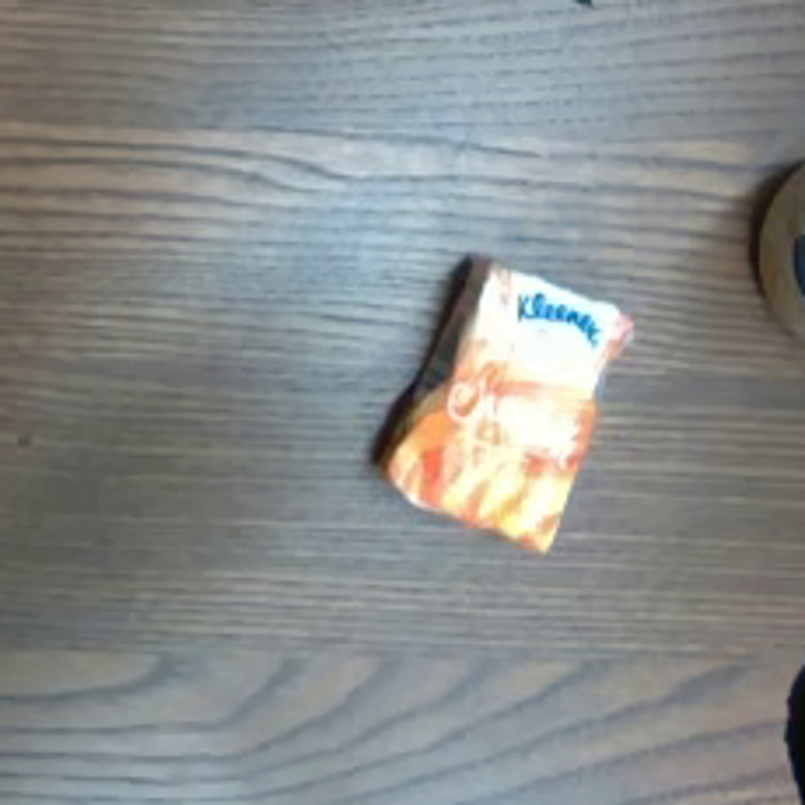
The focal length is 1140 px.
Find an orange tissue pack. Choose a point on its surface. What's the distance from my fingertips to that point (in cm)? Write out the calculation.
Where the fingertips would meet: at (234, 668), depth ≈ 9.5 cm
Orange tissue pack: at (502, 404), depth ≈ 32.4 cm
Ahead = object depth - fingertip depth = 32.4 - 9.5 = 22.9 cm
Right of the fingertips ≈ 7.4 cm
Down from the fingertips ≈ 0.6 cm
Distance = √(ahead² + right² + down²) = √(22.9² + 7.4² + 0.6²) = 24.1 cm
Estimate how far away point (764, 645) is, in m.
0.36
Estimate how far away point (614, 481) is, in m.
0.36
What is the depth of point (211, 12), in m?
0.35
